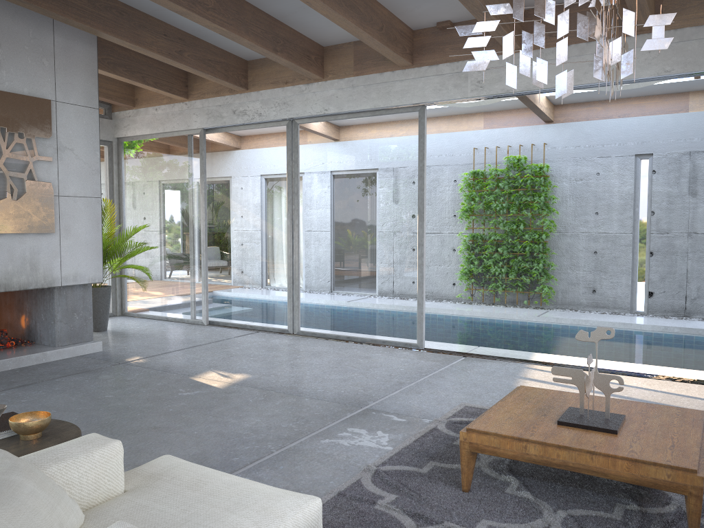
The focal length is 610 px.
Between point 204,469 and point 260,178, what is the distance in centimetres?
566

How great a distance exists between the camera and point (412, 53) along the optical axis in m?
6.58

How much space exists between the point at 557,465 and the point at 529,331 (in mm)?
5669

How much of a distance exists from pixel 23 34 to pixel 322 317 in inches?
173

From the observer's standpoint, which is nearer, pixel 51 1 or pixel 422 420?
pixel 422 420

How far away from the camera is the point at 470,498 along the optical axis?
3145 millimetres

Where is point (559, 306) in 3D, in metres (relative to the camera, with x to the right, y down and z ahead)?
(3.45, 0.70, 10.13)

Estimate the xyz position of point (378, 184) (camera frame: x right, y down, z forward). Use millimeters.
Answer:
(308, -925, 7105)

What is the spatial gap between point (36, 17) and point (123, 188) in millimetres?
3540

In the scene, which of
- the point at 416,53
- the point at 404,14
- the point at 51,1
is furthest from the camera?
the point at 416,53

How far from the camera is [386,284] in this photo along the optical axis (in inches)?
280

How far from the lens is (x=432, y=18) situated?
6.25m

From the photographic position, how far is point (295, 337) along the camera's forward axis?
7630 millimetres

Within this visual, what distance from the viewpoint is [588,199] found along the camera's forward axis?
9809mm

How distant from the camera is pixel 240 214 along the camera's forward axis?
8242 millimetres

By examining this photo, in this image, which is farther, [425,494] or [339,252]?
[339,252]

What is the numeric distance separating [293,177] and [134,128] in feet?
9.68

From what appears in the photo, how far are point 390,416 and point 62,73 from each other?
15.9ft

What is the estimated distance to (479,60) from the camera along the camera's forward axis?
2537 millimetres

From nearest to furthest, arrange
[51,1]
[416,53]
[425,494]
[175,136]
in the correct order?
1. [425,494]
2. [51,1]
3. [416,53]
4. [175,136]

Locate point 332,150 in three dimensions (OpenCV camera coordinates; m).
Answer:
(-0.24, -1.38, 7.42)

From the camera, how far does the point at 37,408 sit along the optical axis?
4.69 m

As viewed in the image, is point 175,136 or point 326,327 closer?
point 326,327
